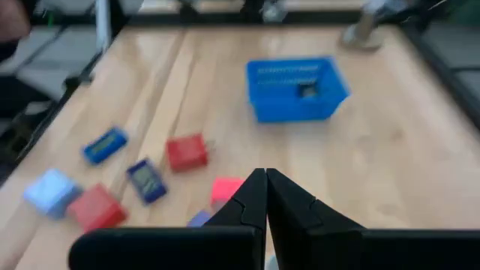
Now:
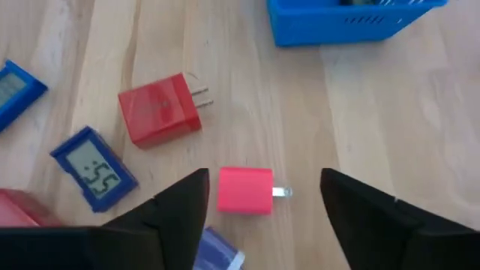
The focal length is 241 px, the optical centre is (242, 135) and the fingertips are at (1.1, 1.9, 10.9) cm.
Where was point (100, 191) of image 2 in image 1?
[146, 191]
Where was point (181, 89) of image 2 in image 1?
[199, 141]
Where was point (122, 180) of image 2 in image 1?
[160, 186]
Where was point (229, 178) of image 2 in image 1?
[219, 183]
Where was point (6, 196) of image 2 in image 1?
[101, 190]
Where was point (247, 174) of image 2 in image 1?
[230, 181]
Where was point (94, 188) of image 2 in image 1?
[144, 189]
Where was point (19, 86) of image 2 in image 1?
[113, 140]
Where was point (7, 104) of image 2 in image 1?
[106, 148]
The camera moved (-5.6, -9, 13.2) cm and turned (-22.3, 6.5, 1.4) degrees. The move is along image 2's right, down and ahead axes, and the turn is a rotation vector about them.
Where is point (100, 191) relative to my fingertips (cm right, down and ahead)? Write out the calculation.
Match in image 1: (146, 191)
Lens distortion: small
Without the rotation = (146, 191) rotated by (22.3, -6.5, -1.4) degrees = (115, 99)
Shift in y = 99 - 191 = -92 px
Pixels from centre = 99 - 135 = -36 px
Depth = (focal length * move down - pixels from centre * move ahead) / shift = (241 * (-9) - (-36) * 13.2) / (-92) = (-2169 - (-475.2)) / (-92) = -1693.8 / (-92) = 18.4 cm
Right of the camera = (x - centre x) * depth / focal length = (100 - 242) * 18.4 / 241 = -10.8 cm
Down from the camera = (y - centre y) * depth / focal length = (191 - 135) * 18.4 / 241 = 4.3 cm
Offset = (right, down, depth) - fingertips = (-10.8, 4.3, 18.4) - (1.1, 1.9, 10.9) = (-11.9, 2.4, 7.5) cm
Between the fingers? no
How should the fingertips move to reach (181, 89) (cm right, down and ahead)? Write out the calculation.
Match in image 1: (199, 141)
Lens distortion: small
Without the rotation = (199, 141) rotated by (22.3, -6.5, -1.4) degrees = (165, 43)
Shift in y = 43 - 89 = -46 px
Pixels from centre = 43 - 135 = -92 px
Depth = (focal length * move down - pixels from centre * move ahead) / shift = (241 * (-9) - (-92) * 13.2) / (-46) = (-2169 - (-1214.4)) / (-46) = -954.6 / (-46) = 20.8 cm
Right of the camera = (x - centre x) * depth / focal length = (181 - 242) * 20.8 / 241 = -5.3 cm
Down from the camera = (y - centre y) * depth / focal length = (89 - 135) * 20.8 / 241 = -4.0 cm
Offset = (right, down, depth) - fingertips = (-5.3, -4.0, 20.8) - (1.1, 1.9, 10.9) = (-6.4, -5.9, 9.9) cm
Between the fingers? no
